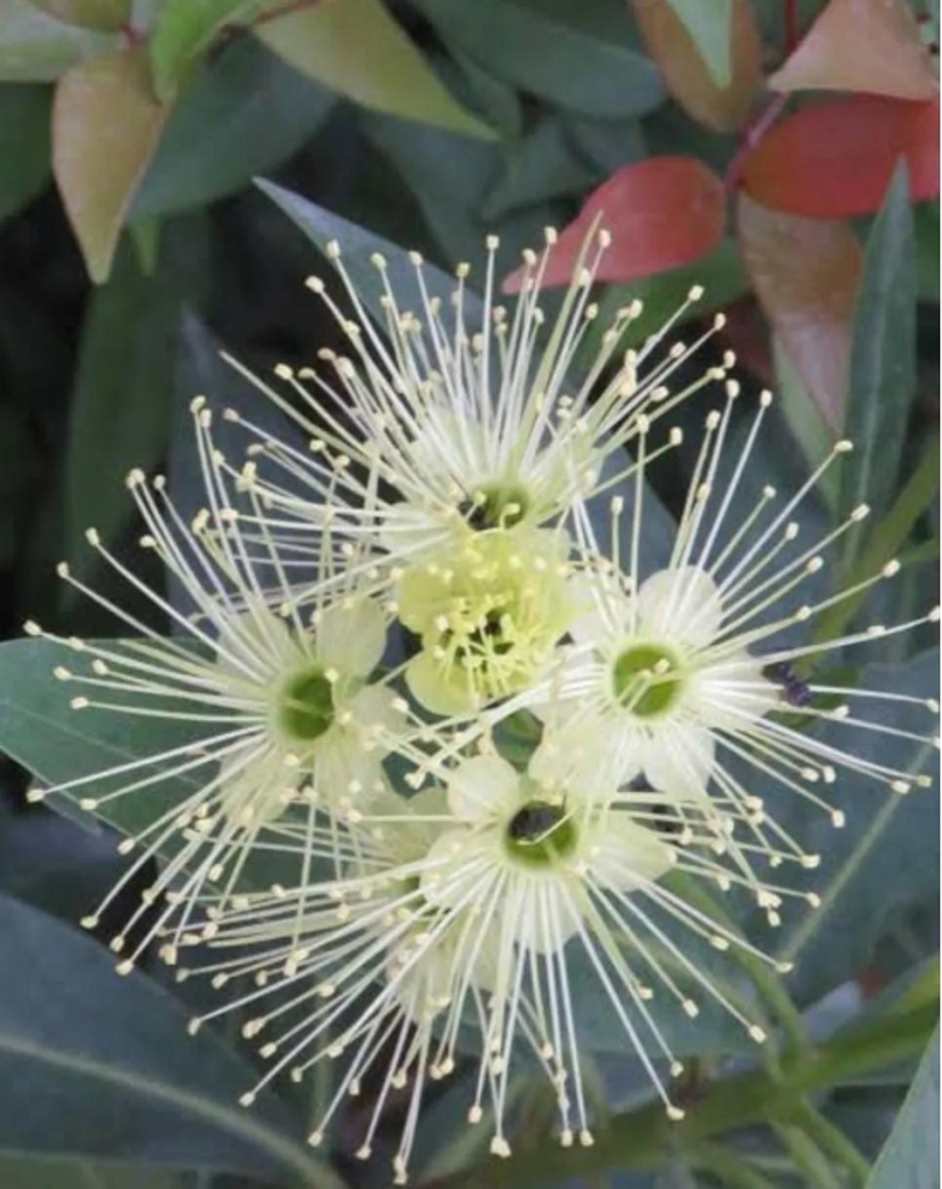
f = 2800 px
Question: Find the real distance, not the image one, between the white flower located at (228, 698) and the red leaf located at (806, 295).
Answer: ~6.9 centimeters

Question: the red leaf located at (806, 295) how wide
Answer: I'd put it at 0.9 centimeters.

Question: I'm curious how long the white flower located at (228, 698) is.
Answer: Looks like 3.8 centimeters.

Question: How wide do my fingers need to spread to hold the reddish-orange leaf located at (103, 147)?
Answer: Around 0.8 centimeters across.

